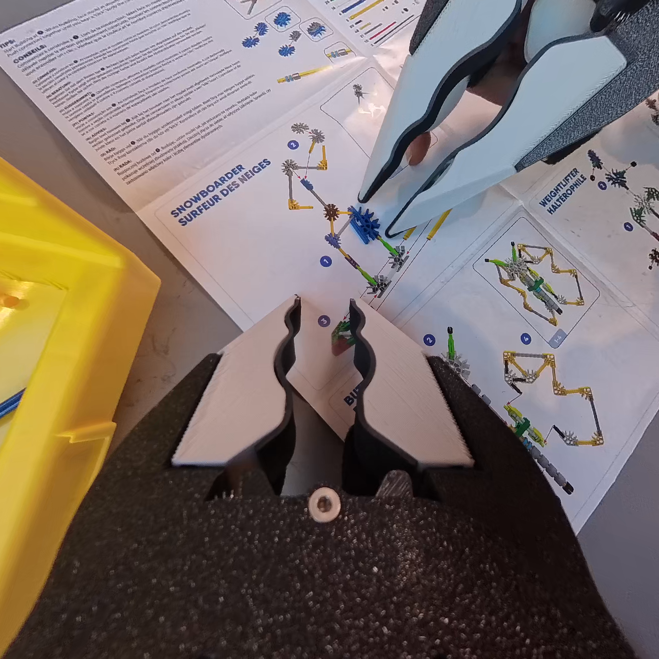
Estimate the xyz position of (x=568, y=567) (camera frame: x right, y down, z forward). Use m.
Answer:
(0.041, 0.041, 0.048)

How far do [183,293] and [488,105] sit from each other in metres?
0.24

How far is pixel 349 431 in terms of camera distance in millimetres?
144

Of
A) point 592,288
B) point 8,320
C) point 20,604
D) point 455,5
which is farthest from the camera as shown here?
point 592,288

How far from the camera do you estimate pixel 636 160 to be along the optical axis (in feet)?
0.66

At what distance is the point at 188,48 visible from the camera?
178 mm

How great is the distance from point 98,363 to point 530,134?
7.49 inches

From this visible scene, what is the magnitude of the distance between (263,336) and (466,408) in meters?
0.07

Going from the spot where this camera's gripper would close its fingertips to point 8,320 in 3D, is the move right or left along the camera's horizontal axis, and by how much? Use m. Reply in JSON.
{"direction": "left", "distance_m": 0.156}

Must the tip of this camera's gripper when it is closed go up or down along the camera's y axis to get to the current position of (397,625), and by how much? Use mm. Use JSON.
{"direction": "down", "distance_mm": 56}

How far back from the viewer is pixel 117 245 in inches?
3.78

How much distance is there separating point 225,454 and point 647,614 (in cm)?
23.6

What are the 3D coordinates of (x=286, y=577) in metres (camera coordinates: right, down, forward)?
(-0.007, 0.039, 0.043)

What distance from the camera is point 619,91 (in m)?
0.10

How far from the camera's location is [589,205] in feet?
0.62

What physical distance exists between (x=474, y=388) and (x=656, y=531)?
12.4 centimetres

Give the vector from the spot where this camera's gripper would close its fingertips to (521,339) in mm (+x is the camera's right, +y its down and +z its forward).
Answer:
(115, 21, 13)

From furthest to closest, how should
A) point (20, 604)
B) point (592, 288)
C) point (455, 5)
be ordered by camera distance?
point (592, 288)
point (455, 5)
point (20, 604)

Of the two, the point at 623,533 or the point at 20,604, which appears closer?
the point at 20,604

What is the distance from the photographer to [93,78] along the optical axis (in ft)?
0.55

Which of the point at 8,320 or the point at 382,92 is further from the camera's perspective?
the point at 382,92

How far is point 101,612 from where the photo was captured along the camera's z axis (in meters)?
0.04

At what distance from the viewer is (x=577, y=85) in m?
0.10

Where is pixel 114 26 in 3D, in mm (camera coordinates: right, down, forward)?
(-136, -192, 175)

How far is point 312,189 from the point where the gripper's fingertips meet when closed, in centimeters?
7.4

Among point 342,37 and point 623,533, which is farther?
point 342,37

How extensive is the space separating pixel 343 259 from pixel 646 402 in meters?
0.20
